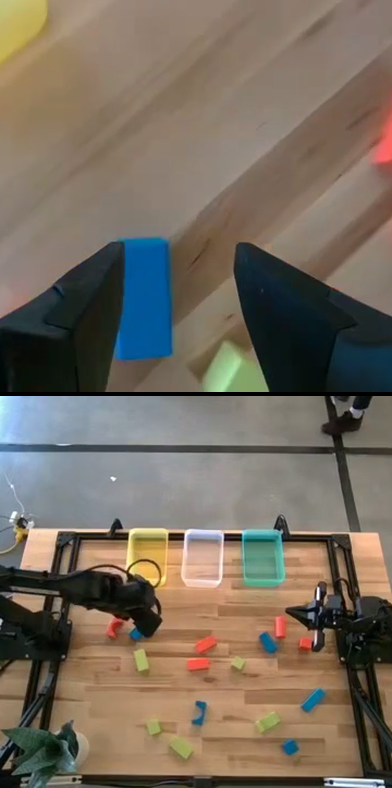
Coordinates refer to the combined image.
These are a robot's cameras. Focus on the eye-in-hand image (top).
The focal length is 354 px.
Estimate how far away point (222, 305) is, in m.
0.219
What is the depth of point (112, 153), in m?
0.213
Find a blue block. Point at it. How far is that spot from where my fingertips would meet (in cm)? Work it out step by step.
Where the fingertips would meet: at (186, 260), depth ~ 11.0 cm
Blue block: at (143, 296), depth ~ 18.7 cm
Forward = object depth - fingertip depth = 18.7 - 11.0 = 7.7 cm
Right of the fingertips ~ -1.6 cm
Down from the fingertips ~ 3.2 cm
Straight-line distance = sqrt(forward**2 + right**2 + down**2) = sqrt(7.7**2 + (-1.6)**2 + 3.2**2) = 8.5 cm
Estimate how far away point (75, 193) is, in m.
0.211
